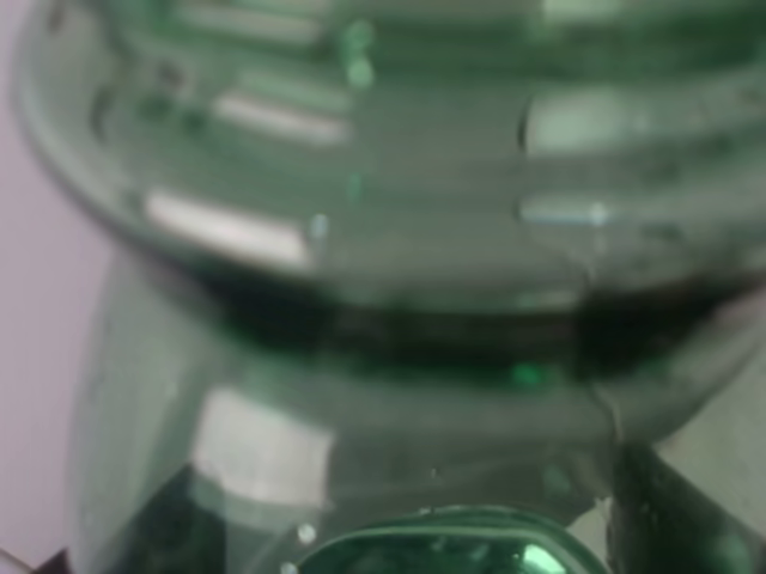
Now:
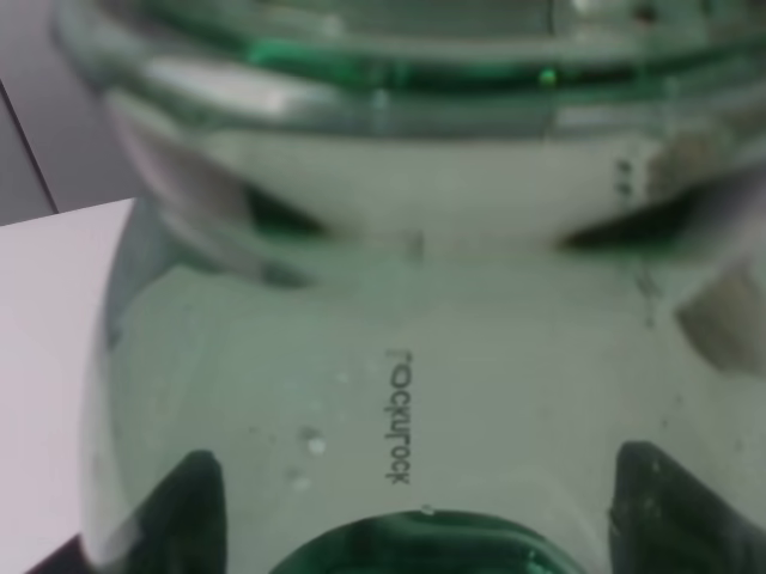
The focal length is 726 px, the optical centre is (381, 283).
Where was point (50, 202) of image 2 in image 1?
out of view
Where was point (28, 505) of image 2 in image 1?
out of view
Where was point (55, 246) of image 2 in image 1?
out of view
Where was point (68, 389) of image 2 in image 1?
out of view
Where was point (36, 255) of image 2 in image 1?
out of view
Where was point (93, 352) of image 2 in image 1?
out of view
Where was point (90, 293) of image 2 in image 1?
out of view
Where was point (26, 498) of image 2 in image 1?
out of view
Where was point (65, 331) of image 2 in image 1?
out of view
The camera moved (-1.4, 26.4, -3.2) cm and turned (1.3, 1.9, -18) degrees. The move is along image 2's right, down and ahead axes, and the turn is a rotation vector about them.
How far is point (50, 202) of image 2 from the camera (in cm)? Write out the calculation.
Same point in image 1: out of view, so can't triangulate
Depth by eye ≈ 50.4 cm
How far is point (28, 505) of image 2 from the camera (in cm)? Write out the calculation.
Same point in image 1: out of view, so can't triangulate
Depth by eye ≈ 25.3 cm
